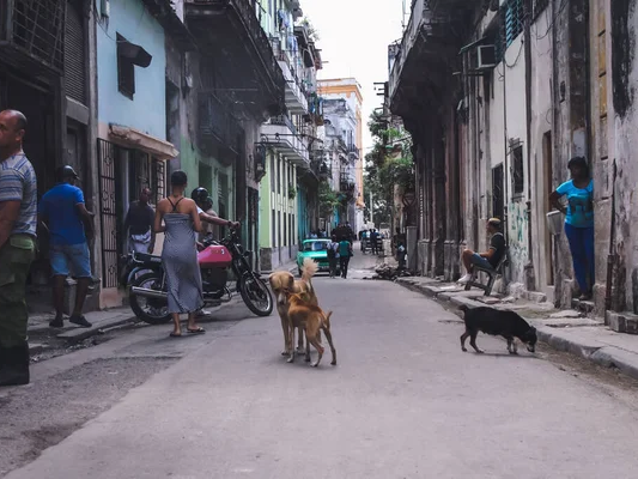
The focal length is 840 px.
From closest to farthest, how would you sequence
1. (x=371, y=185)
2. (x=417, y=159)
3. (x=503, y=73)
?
1. (x=503, y=73)
2. (x=417, y=159)
3. (x=371, y=185)

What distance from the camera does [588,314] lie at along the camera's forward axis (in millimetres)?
10124

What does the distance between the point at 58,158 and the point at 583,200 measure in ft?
22.3

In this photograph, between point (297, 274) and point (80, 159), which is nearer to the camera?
point (80, 159)

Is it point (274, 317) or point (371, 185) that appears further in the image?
point (371, 185)

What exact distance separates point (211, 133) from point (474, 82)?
6.97 metres

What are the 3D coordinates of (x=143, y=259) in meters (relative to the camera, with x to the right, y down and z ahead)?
(-2.23, 0.25, 10.71)

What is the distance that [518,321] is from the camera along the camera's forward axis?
7805mm

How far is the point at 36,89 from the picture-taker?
11.2m

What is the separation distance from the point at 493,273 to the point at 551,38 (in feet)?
14.2

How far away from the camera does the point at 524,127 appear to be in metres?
14.3

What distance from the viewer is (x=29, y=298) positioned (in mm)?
11073

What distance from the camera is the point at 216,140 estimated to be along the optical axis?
22.9 m

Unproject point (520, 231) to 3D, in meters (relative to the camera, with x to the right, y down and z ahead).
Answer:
(3.54, -0.14, 14.79)

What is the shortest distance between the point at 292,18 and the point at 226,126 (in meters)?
26.1

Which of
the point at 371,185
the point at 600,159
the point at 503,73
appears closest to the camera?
the point at 600,159

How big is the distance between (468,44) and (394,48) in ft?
60.2

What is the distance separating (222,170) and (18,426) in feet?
70.1

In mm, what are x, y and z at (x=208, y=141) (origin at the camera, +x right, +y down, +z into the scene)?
(-2962, -2624, 22703)

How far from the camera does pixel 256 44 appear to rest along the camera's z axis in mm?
23654

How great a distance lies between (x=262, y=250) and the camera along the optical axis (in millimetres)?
35633

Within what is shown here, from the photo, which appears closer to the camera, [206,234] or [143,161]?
[206,234]

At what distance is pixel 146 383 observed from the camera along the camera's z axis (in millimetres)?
6078
